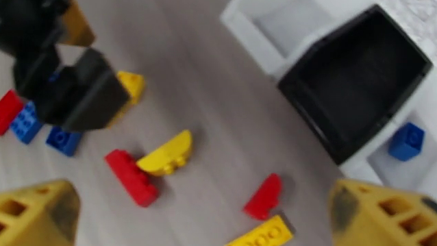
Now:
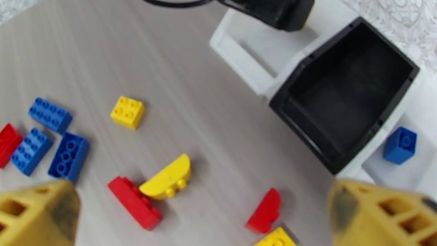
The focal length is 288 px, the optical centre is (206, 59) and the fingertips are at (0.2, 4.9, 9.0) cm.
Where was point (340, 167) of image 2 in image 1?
[345, 157]
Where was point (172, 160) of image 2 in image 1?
[172, 136]
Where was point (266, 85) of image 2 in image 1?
[276, 65]
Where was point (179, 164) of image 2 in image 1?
[180, 141]
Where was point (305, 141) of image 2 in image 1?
[312, 127]
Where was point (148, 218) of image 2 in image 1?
[144, 195]
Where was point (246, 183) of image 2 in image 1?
[247, 166]
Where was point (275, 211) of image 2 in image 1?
[273, 197]
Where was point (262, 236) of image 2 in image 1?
[259, 222]
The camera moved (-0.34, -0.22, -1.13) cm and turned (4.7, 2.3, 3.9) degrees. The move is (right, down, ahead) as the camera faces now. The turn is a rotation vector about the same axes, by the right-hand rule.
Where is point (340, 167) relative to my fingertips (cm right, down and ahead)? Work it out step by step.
In image 1: (345, 157)
Lens distortion: small
Without the rotation = (345, 157) rotated by (-4.7, -2.3, -3.9) degrees = (342, 172)
Shift in y = 172 - 167 = 5 px, too small to triangulate
Depth by eye ≈ 27.1 cm
Right of the camera ≈ 14.7 cm
Down from the camera ≈ 11.8 cm
Offset = (right, down, depth) - fingertips = (14.7, 11.8, 27.1) - (0.2, 4.9, 9.0) = (14.5, 6.9, 18.1) cm
Would closing now pinch that exact spot? no
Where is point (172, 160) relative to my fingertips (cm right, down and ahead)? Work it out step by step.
In image 1: (172, 136)
Lens distortion: small
Without the rotation = (172, 136) rotated by (-4.7, -2.3, -3.9) degrees = (165, 165)
Shift in x = 165 - 172 = -7 px, too small to triangulate
Depth by eye ≈ 32.3 cm
Right of the camera ≈ -4.1 cm
Down from the camera ≈ 11.9 cm
Offset = (right, down, depth) - fingertips = (-4.1, 11.9, 32.3) - (0.2, 4.9, 9.0) = (-4.3, 7.0, 23.3) cm
Would closing now pinch that exact spot? no
